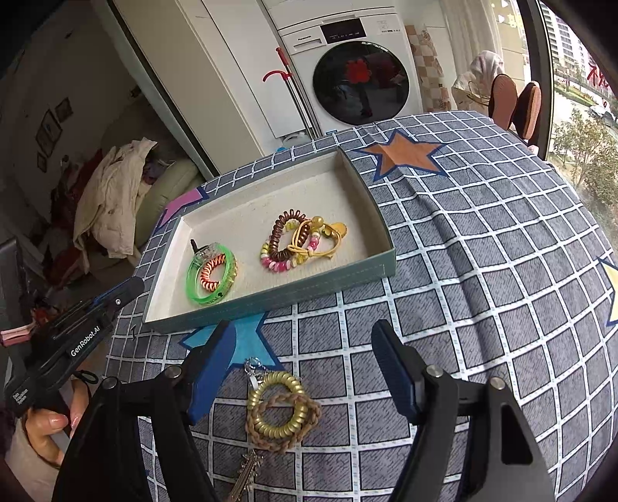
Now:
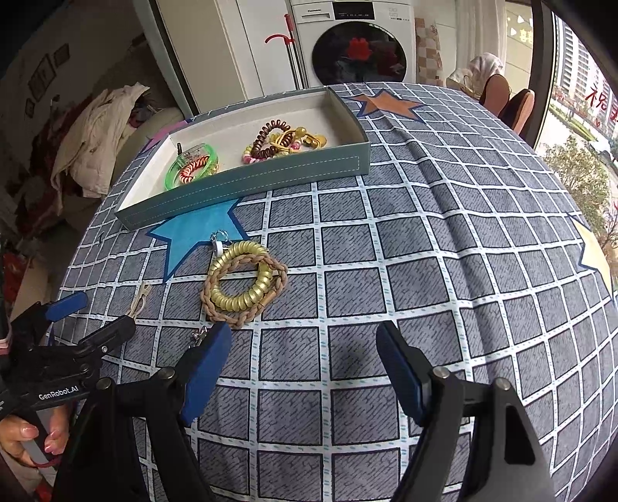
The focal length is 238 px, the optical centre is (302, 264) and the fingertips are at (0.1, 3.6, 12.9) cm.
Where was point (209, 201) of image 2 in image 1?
[235, 316]
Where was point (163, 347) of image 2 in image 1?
[218, 459]
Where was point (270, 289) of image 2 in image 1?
[306, 421]
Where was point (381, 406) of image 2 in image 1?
out of view
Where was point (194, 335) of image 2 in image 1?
[244, 456]
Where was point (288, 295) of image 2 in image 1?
[323, 425]
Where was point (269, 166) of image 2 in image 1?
[293, 286]
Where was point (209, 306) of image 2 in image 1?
[254, 436]
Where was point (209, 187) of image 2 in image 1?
[234, 308]
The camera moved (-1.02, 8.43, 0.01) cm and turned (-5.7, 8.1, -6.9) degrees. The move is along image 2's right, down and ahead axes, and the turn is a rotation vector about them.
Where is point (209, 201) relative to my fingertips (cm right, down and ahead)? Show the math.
In image 1: (235, 316)
Lens distortion: too large to triangulate
Depth ≈ 22.2 cm
Right of the camera ≈ -9.4 cm
Down from the camera ≈ -6.3 cm
Offset = (right, down, depth) − fingertips = (-9.4, -6.3, 22.2) − (0.1, 3.6, 12.9) = (-9.5, -9.9, 9.3) cm
Between the fingers? no
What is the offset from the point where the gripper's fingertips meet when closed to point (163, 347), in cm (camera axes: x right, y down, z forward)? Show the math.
In image 1: (218, 459)
Lens distortion: too large to triangulate
Depth ≈ 15.1 cm
Right of the camera ≈ -10.6 cm
Down from the camera ≈ 6.4 cm
Offset = (right, down, depth) − fingertips = (-10.6, 6.4, 15.1) − (0.1, 3.6, 12.9) = (-10.7, 2.8, 2.2) cm
Between the fingers? no
